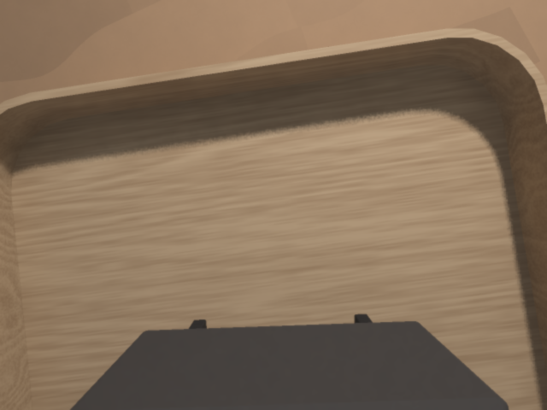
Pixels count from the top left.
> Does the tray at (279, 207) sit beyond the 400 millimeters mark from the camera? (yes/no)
No
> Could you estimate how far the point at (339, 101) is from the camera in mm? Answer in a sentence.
In camera coordinates, the point at (339, 101) has a depth of 186 millimeters.
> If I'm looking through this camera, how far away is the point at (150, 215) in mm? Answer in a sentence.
The z-distance from the camera to the point at (150, 215) is 187 millimeters.
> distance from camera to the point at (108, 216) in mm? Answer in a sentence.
The point at (108, 216) sits 188 millimeters from the camera.
